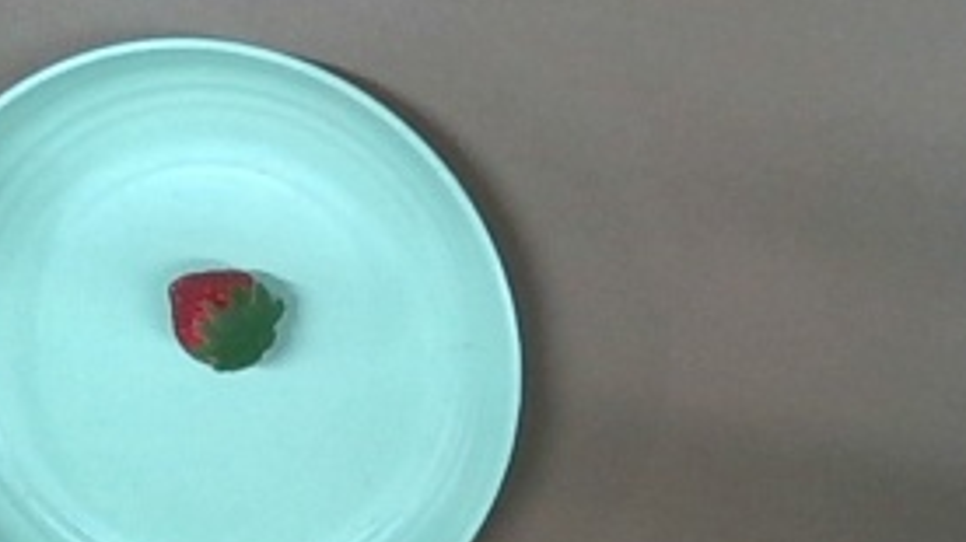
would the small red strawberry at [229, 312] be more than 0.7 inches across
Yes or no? Yes.
